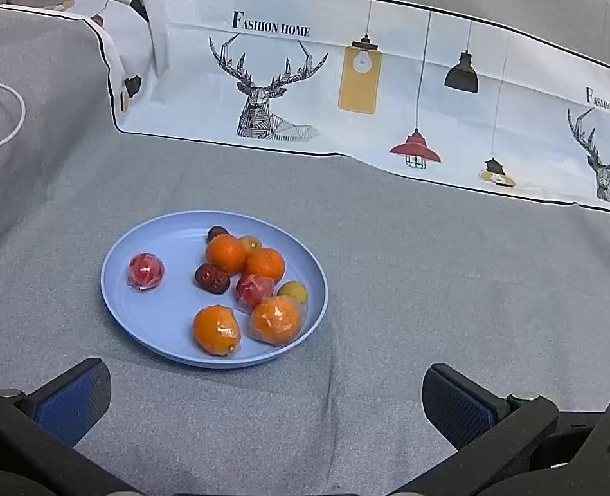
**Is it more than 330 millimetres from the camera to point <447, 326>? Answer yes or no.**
Yes.

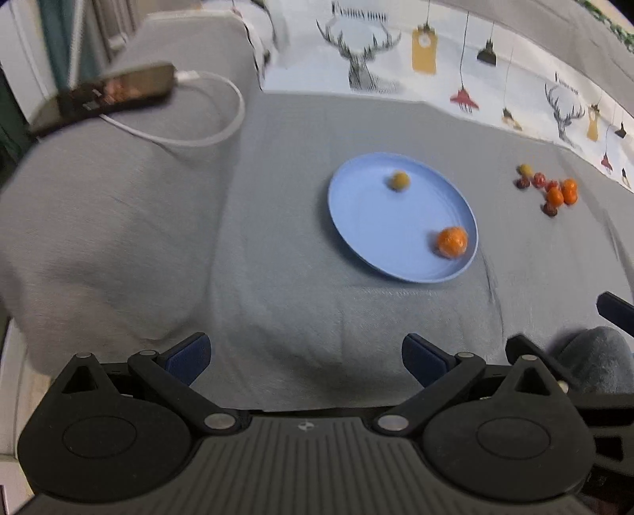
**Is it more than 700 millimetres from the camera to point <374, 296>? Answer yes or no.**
No.

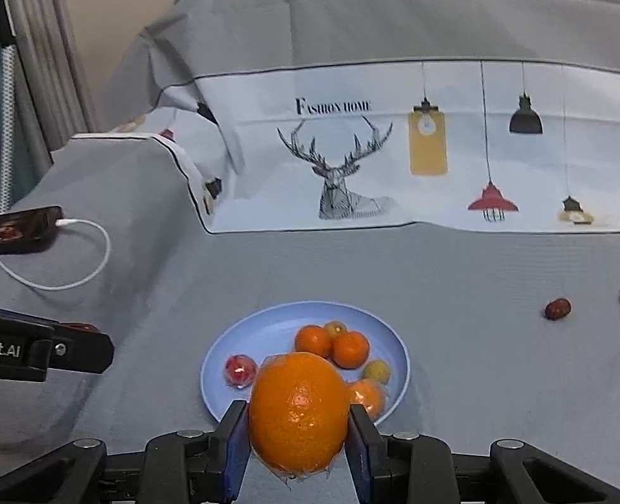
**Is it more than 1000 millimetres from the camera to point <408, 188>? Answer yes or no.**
No.

